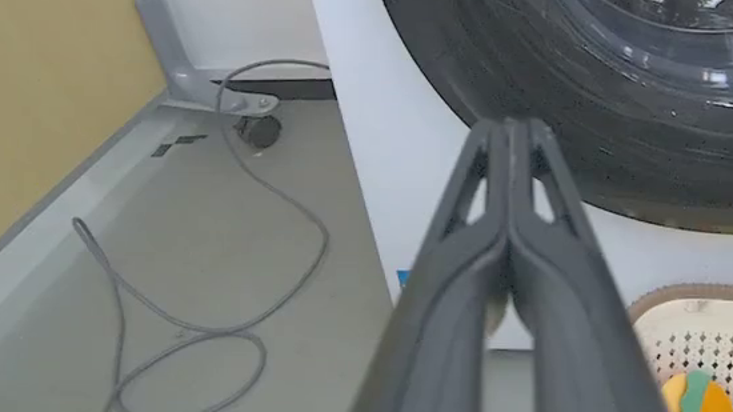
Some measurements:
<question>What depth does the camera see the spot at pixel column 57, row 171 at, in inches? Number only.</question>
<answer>40.4</answer>
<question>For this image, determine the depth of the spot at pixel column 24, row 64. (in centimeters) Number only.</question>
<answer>95.0</answer>
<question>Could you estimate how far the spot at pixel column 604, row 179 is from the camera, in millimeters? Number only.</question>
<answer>456</answer>
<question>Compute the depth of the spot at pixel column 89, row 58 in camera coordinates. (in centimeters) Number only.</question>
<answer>104.0</answer>
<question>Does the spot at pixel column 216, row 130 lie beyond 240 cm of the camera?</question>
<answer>no</answer>
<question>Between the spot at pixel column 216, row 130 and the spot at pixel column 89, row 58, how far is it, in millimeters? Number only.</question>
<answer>238</answer>
